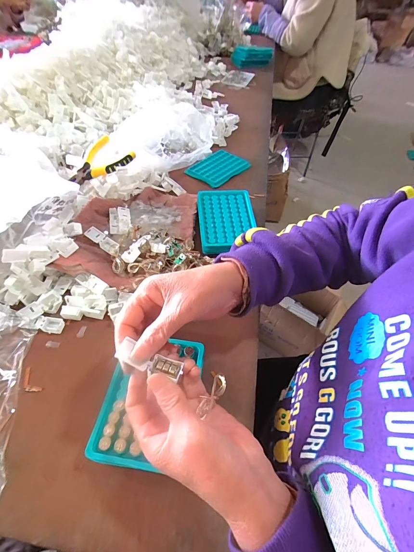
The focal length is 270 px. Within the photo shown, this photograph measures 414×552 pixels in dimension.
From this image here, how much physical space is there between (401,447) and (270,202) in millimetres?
1363

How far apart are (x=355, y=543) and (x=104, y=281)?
36.7 centimetres

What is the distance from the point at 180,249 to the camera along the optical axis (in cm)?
42.9

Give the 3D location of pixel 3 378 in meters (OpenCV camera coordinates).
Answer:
(-0.242, 0.122, 0.324)

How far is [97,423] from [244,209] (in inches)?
15.42

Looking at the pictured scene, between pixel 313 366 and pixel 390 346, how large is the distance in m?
0.09

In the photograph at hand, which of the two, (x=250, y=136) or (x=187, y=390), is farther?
(x=250, y=136)

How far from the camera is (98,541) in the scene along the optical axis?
9.75 inches

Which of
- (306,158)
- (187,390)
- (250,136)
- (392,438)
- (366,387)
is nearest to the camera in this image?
(392,438)

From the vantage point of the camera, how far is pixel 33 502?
0.26m

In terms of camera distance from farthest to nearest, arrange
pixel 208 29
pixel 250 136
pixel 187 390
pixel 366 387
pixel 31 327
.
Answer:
pixel 208 29, pixel 250 136, pixel 31 327, pixel 187 390, pixel 366 387

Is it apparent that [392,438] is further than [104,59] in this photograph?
No

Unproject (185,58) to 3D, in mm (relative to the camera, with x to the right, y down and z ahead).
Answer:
(-75, -760, 951)

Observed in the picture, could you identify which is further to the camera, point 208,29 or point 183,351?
point 208,29

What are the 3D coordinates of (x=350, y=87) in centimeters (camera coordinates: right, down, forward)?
(89.8, -117.8, 170.9)

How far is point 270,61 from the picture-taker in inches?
45.62

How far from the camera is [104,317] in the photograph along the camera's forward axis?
15.24 inches

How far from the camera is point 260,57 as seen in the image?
110.7 centimetres

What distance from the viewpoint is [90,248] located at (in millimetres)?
421

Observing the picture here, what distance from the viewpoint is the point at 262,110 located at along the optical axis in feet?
2.74

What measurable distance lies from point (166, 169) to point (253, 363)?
0.42m

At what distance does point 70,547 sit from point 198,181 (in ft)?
1.92

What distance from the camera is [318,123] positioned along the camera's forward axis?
178.9 centimetres
